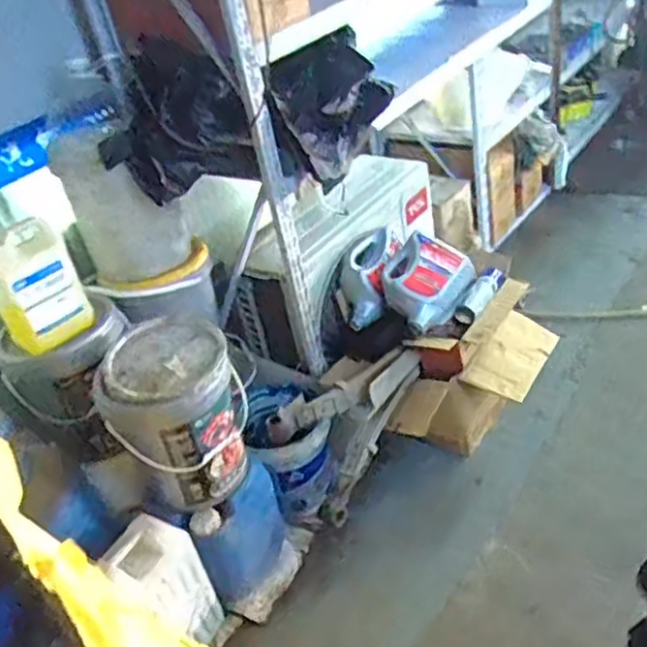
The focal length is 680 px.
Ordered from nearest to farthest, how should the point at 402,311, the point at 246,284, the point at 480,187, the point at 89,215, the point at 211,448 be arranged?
the point at 211,448 < the point at 89,215 < the point at 402,311 < the point at 246,284 < the point at 480,187

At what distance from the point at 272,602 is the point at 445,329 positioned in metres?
0.887

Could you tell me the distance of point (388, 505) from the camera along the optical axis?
2.004 meters

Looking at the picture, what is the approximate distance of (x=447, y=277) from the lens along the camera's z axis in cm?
199.4

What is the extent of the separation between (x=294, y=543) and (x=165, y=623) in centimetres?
45.6

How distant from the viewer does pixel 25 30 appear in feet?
5.577

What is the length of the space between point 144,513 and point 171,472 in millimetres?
156

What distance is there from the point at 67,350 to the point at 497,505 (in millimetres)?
1270

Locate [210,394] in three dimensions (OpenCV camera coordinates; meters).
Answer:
(-0.247, 0.156, 1.492)

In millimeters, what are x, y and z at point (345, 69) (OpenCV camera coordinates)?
(51, -599, 1606)

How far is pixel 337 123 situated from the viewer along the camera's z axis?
1.676m

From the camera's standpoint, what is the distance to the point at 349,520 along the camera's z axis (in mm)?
1957

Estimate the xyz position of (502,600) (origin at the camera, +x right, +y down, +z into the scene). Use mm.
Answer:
(458, 711, 1748)

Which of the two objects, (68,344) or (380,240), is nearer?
(68,344)

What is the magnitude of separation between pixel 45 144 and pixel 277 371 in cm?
90.9

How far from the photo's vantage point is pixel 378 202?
206.1 cm

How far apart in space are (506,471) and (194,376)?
1098 millimetres

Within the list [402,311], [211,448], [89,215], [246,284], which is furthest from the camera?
[246,284]

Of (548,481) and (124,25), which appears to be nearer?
(124,25)

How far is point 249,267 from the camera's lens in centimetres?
209.9

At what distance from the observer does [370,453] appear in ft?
6.355

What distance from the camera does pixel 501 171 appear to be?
2.828 meters

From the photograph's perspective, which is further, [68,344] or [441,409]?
[441,409]
